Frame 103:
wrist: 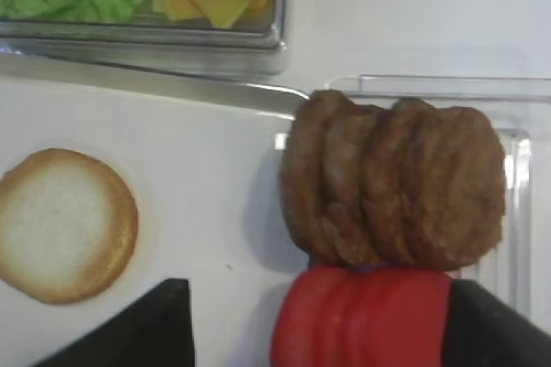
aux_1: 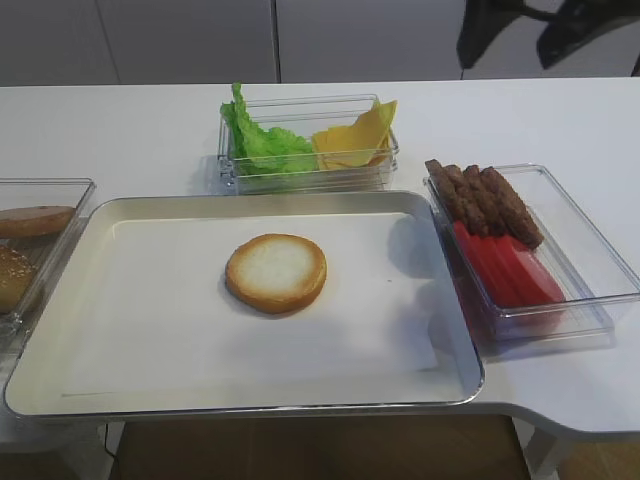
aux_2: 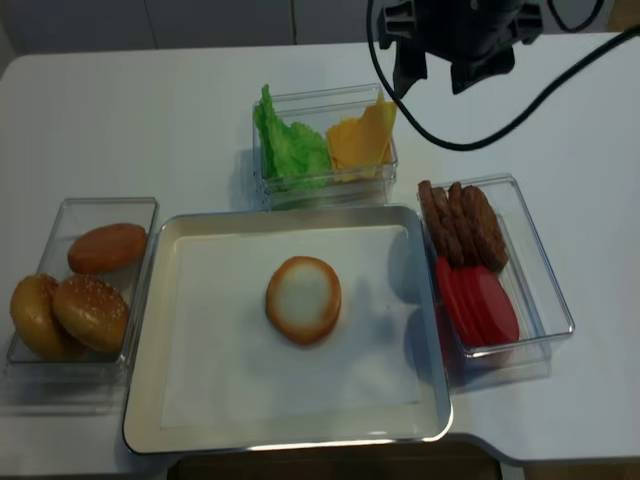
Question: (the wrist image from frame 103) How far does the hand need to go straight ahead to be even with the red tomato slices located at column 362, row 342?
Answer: about 12.7 cm

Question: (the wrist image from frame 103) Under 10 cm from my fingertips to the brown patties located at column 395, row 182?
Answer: no

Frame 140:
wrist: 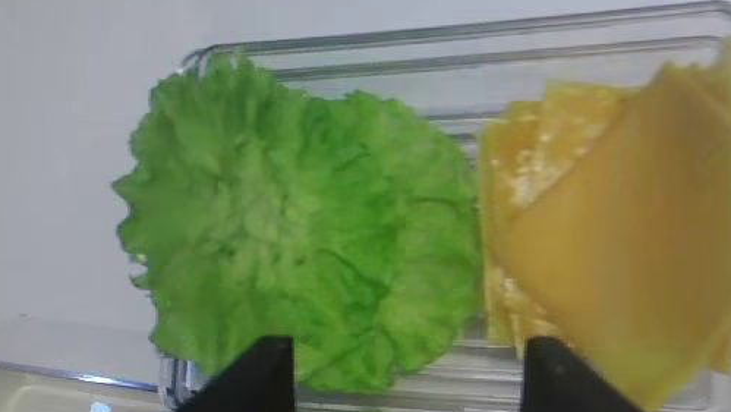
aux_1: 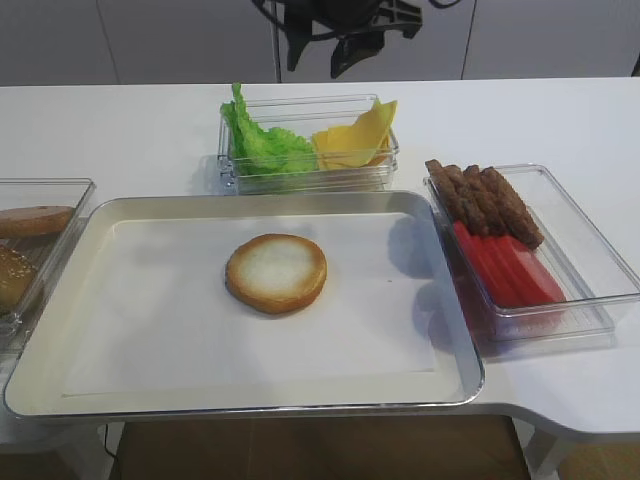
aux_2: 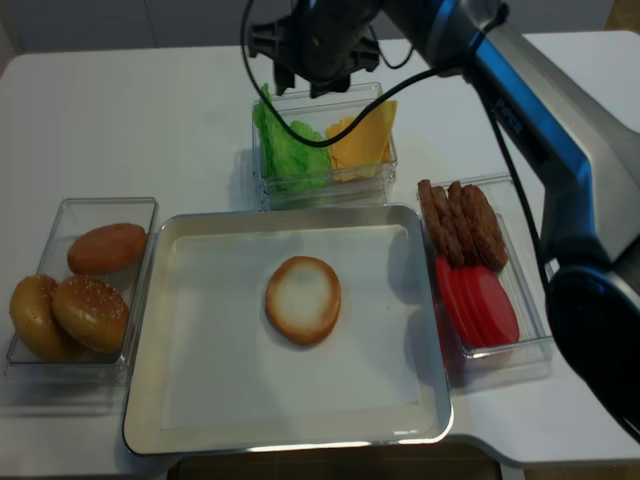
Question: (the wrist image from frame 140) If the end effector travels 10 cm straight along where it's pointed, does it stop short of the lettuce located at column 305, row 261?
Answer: yes

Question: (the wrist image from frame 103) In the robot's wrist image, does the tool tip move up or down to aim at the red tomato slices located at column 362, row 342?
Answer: down

